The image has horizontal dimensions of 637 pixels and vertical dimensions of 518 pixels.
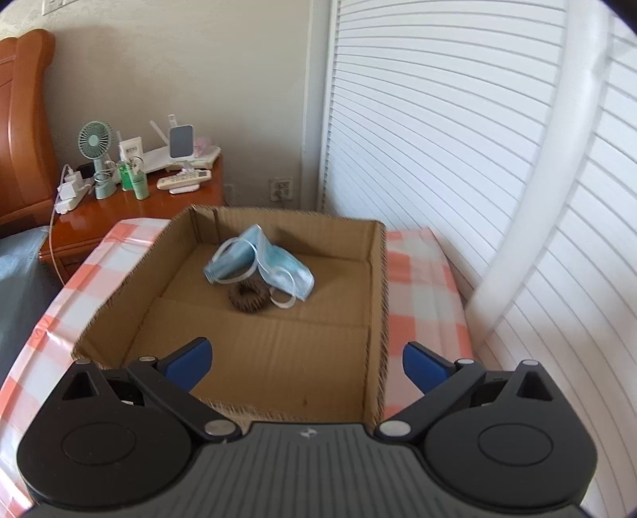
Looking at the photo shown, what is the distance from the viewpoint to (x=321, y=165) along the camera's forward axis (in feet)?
3.17

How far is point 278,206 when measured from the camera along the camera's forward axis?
42.53 inches

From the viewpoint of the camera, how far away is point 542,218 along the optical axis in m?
0.21

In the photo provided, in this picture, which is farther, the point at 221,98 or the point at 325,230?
the point at 221,98

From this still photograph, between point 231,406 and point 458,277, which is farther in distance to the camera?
point 458,277

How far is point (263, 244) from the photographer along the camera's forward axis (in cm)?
34.5

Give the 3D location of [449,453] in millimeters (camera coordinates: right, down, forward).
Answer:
(30, 38, 49)

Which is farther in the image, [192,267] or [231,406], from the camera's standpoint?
[192,267]

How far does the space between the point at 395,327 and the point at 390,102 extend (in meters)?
0.44

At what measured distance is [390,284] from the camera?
1.195 ft

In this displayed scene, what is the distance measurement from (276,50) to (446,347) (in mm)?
876

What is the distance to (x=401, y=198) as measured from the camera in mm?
540

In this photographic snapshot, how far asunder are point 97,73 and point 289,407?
984mm

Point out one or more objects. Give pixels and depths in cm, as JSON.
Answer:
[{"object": "light blue face mask", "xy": [263, 264], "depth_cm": 33.8}, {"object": "brown scrunchie", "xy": [250, 297], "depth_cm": 31.5}, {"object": "open cardboard box", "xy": [131, 278], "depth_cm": 26.5}]

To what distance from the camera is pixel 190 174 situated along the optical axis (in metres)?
0.66

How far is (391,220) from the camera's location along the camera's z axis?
1.947ft

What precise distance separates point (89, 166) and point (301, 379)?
0.87 meters

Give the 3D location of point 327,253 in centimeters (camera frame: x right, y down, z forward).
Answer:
(2.2, -2.5, 38.1)
